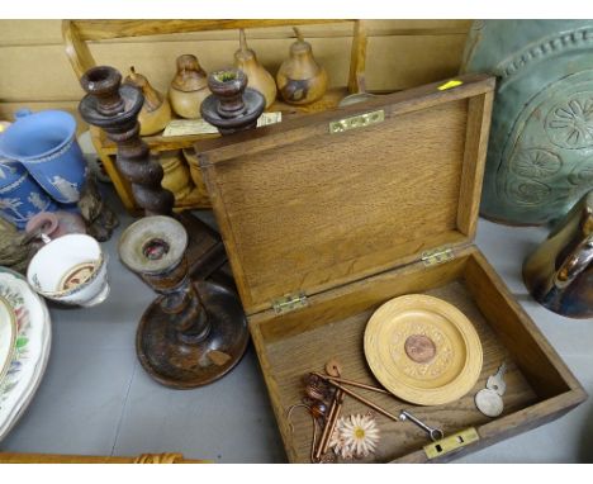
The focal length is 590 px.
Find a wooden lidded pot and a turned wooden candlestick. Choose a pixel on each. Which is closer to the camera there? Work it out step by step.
Wooden lidded pot: at (255, 71), depth ≈ 62.2 cm
Turned wooden candlestick: at (140, 162), depth ≈ 56.3 cm
Compare the depths: 56.3 < 62.2
Answer: turned wooden candlestick
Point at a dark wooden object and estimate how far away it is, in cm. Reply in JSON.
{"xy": [375, 251], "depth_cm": 58.6}
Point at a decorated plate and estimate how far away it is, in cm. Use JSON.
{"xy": [423, 350], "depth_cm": 58.4}
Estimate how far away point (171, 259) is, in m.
0.489
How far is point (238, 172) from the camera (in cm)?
48.7
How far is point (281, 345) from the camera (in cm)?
59.8
